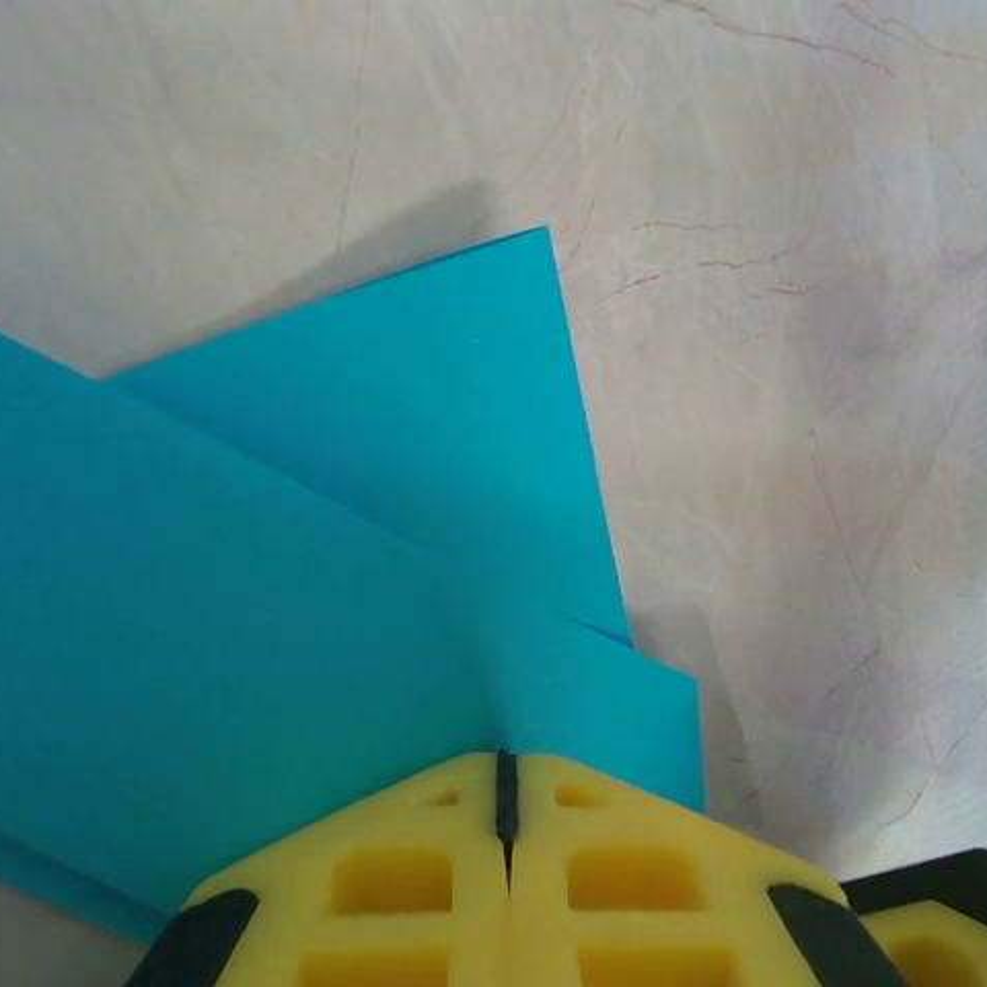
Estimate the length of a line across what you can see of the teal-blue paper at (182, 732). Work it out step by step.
Actual size ≈ 3.9 cm
Edge pixels: (93, 918), (301, 486)
Size in pixels = √((301 - 93)² + (918 - 486)²) = 479 px
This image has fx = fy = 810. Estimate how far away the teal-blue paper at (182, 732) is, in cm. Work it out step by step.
Depth = focal length × actual size / size in pixels = 810 × 3.9 / 479 = 6.6 cm
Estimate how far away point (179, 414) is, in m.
0.065
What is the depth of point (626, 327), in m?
0.102
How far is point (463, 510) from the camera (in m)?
0.085
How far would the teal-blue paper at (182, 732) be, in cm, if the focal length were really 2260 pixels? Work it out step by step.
Depth = focal length × actual size / size in pixels = 2260 × 3.9 / 479 = 18.4 cm
